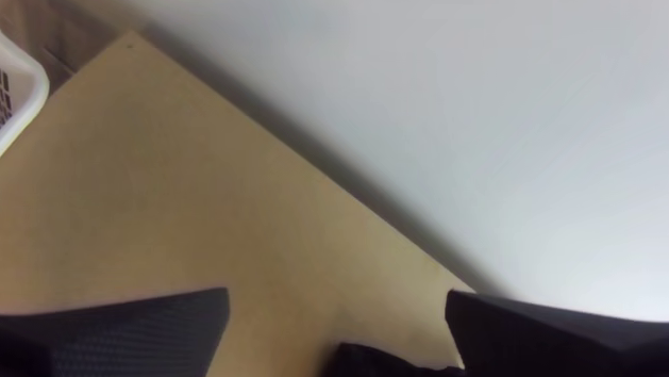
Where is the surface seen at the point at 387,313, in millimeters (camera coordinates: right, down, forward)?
(76, 178, 500)

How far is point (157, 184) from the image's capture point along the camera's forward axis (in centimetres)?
38.7

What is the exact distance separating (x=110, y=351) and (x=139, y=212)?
1.171 feet

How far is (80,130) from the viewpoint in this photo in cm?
35.1

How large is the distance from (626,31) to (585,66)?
82 mm

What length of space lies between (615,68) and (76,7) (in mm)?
975

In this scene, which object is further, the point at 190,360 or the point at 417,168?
the point at 417,168

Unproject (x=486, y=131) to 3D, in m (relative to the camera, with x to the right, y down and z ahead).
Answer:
(0.229, -0.087, 0.516)

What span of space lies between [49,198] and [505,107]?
586 millimetres

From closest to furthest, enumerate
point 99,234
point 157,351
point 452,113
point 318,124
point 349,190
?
point 157,351 < point 99,234 < point 452,113 < point 318,124 < point 349,190

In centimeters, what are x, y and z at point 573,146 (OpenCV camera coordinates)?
(36.4, -6.8, 47.2)

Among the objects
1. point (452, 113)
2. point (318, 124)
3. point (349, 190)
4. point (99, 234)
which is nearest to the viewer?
point (99, 234)

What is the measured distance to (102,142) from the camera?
36.3 cm

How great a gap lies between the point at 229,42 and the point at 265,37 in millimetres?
69

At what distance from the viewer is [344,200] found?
53.9 cm

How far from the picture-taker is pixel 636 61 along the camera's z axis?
34.0 cm

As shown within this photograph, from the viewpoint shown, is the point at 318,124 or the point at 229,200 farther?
the point at 318,124

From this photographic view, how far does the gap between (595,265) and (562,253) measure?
0.098 meters

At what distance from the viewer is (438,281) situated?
23.15 inches

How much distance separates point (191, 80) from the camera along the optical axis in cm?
46.8

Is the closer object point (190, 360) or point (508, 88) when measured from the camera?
point (190, 360)

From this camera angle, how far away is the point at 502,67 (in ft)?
1.431

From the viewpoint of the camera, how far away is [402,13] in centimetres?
43.3
